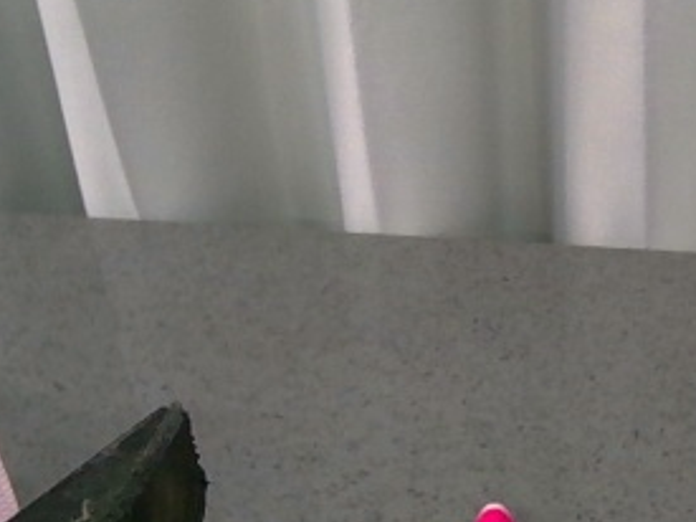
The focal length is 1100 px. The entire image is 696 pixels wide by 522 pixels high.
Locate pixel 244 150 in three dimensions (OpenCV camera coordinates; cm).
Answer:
(-6.2, -7.0, 71.4)

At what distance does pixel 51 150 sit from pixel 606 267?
37.3 centimetres

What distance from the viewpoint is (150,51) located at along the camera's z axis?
2.187 feet

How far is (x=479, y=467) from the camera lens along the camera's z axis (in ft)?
1.598

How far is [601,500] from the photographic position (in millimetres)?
457

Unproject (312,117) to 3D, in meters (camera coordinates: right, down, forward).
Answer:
(-0.019, -0.086, 0.675)

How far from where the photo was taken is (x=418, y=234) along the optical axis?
0.673m

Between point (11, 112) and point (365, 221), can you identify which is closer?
point (365, 221)

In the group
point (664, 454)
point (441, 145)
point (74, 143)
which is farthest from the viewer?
point (74, 143)

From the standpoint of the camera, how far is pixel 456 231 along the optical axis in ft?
2.218

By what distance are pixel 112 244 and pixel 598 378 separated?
1.051 feet

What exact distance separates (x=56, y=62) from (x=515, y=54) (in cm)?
26.4

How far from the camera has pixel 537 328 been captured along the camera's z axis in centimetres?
57.2

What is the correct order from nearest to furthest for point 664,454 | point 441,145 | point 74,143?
1. point 664,454
2. point 441,145
3. point 74,143

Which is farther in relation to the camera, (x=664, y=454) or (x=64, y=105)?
(x=64, y=105)

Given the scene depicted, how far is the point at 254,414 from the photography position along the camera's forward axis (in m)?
0.541

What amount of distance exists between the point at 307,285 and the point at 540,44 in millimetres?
188

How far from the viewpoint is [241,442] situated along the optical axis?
0.526 metres

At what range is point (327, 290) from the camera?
62.7 centimetres

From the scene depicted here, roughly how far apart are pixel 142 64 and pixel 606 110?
0.890 ft

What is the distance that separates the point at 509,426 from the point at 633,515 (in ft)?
0.257

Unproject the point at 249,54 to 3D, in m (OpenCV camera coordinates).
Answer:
(-0.056, -0.123, 0.674)
